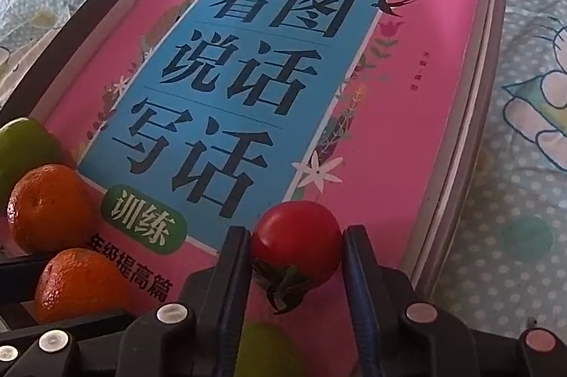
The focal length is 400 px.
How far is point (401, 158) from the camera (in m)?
0.150
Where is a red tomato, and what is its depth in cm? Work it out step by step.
Pixel: (297, 238)
Endpoints: (275, 205), (316, 286)
Size in pixels = √((316 - 275)² + (286 - 205)²) = 91 px
Actual size ≈ 2.7 cm
Depth = focal length × actual size / size in pixels = 400 × 2.7 / 91 = 11.9 cm
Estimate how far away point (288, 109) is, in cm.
17.2
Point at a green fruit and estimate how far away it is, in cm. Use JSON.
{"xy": [20, 145], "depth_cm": 15.5}
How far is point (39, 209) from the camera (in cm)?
13.4
